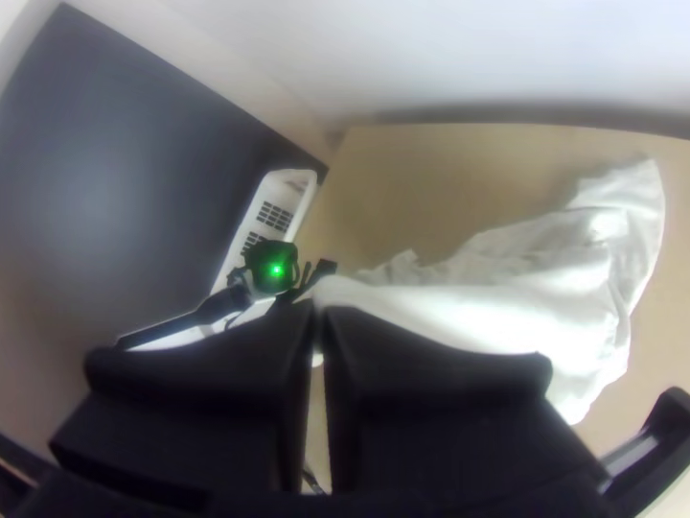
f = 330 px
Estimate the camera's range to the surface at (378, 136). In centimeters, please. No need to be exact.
Looks like 77 centimeters.
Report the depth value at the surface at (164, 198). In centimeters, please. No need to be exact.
Its depth is about 142 centimeters.
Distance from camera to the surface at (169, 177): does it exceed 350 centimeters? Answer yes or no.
no
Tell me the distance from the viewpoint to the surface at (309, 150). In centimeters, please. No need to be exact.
The camera is 173 centimeters from the surface at (309, 150).
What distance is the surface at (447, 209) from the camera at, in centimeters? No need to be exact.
About 57 centimeters from the camera.
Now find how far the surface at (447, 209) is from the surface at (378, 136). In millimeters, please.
It comes to 315 millimeters.
